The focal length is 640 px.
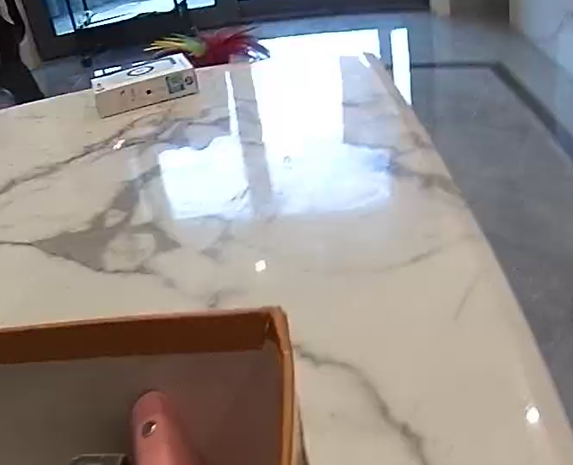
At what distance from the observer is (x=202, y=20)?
2631 millimetres

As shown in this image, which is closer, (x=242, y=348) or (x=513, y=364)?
(x=242, y=348)

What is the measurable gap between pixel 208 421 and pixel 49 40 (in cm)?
268.8

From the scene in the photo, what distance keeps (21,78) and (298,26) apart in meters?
1.16

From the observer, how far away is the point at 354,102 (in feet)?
2.20

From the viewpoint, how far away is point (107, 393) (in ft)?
0.74

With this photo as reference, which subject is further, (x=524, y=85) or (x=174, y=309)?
(x=524, y=85)

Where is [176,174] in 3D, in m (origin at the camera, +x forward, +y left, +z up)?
(0.571, 0.096, 0.053)

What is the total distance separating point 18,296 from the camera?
44.3cm

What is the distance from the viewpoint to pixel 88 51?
2538mm

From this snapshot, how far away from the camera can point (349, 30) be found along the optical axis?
2431mm

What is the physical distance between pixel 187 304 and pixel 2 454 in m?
0.18

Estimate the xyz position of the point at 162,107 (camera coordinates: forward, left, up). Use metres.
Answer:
(0.722, 0.137, 0.146)

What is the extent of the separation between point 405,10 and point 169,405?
2.70m

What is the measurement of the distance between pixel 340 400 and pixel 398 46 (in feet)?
6.76

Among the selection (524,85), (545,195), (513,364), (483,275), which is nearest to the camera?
(513,364)

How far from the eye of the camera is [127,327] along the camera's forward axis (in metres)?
0.21

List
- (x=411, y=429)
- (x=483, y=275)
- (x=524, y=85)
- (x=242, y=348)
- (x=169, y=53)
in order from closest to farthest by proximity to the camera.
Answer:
(x=242, y=348) < (x=411, y=429) < (x=483, y=275) < (x=169, y=53) < (x=524, y=85)

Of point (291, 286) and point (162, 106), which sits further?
point (162, 106)

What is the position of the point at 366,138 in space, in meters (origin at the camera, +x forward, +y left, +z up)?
(0.590, -0.075, 0.088)

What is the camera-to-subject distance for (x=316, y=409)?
0.32m

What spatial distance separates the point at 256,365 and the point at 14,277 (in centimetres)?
31.8

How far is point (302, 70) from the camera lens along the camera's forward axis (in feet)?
2.53
